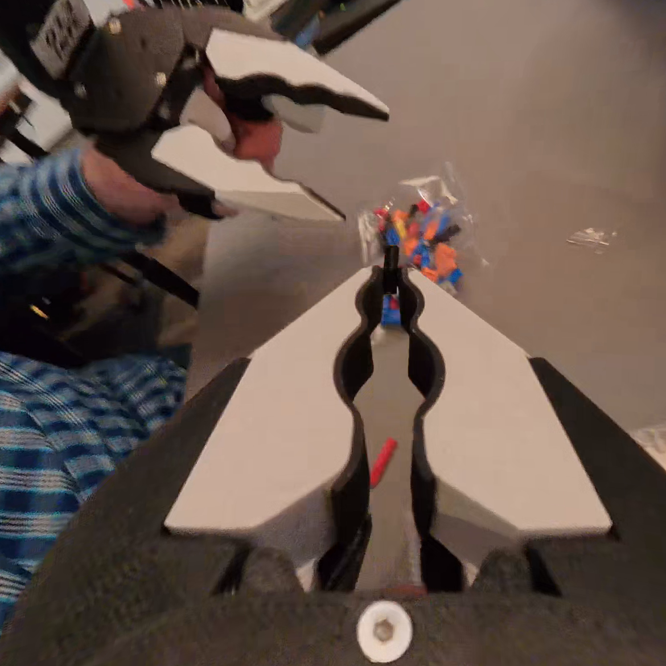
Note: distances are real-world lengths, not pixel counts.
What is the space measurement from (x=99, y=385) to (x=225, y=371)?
0.366 m

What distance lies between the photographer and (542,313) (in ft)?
0.694

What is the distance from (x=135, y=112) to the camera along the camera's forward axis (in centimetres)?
24.3

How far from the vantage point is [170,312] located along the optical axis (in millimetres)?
1970

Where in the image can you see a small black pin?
(391,259)

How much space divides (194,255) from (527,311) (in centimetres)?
201.4

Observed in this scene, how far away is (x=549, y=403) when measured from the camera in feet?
0.262

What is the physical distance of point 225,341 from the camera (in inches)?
14.30

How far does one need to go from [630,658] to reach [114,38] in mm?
314

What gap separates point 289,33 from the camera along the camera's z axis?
24.70 inches

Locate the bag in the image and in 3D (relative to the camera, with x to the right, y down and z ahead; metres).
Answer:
[426,229], at (0.060, -0.065, 0.277)

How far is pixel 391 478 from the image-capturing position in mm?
221

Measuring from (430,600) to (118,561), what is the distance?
40 mm

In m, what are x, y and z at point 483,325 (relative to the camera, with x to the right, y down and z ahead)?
(0.035, -0.002, 0.101)

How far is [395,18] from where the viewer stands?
469 millimetres

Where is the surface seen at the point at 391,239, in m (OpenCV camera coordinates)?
(0.040, -0.062, 0.296)
